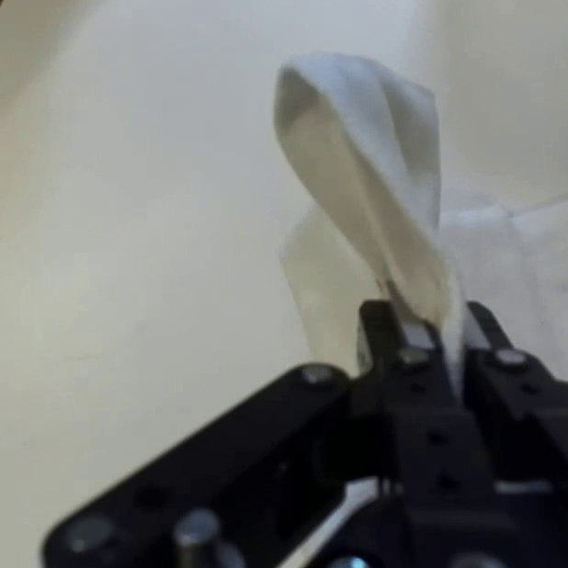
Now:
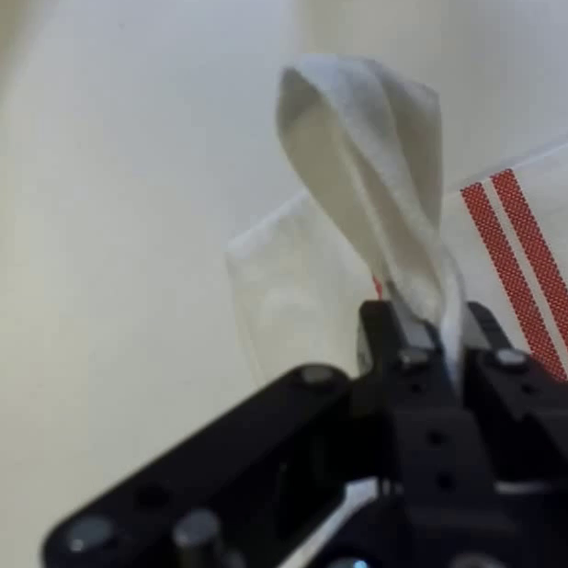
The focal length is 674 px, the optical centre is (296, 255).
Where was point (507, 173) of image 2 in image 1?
out of view
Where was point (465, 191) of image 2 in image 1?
out of view
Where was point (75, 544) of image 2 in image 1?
on the gripper
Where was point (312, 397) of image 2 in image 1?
on the gripper
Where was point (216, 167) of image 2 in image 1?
hidden
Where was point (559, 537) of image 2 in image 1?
on the gripper
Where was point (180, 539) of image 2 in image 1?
on the gripper
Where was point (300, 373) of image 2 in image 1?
on the gripper
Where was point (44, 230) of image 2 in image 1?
[96, 190]
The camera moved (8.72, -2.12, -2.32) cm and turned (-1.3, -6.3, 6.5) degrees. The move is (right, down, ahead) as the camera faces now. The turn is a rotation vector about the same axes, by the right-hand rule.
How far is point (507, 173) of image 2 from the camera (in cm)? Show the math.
Match in image 1: out of view, so can't triangulate
Estimated depth ≈ 30.6 cm
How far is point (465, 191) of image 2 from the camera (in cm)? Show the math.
Match in image 1: out of view, so can't triangulate
Estimated depth ≈ 31.6 cm
